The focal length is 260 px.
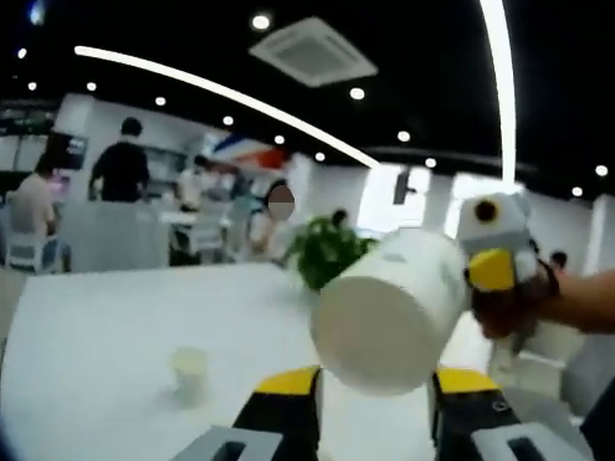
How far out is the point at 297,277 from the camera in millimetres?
1283

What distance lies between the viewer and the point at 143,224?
0.99 metres

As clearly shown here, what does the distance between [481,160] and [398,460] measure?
5.18 metres

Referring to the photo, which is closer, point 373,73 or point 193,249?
point 373,73

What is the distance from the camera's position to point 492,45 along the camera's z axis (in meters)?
1.20

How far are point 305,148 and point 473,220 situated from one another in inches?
265.85

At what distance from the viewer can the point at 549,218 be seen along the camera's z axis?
3.56m

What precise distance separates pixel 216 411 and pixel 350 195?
643.5cm

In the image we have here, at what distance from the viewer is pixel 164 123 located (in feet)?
14.09

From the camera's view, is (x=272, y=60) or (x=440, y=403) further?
(x=272, y=60)

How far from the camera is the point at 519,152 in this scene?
3.25 m

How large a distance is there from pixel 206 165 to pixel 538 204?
6815mm

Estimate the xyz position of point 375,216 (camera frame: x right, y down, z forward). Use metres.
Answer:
(1.583, -0.328, 6.018)

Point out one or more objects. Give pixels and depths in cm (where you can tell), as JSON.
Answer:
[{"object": "white table", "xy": [104, 336]}, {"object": "tilted white paper cup", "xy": [385, 314], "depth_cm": 8.7}]

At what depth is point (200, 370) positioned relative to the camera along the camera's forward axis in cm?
35.3

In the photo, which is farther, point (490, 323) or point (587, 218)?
point (587, 218)

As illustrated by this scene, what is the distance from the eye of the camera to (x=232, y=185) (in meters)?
5.43

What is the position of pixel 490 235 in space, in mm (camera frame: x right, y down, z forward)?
(172, 2, 208)
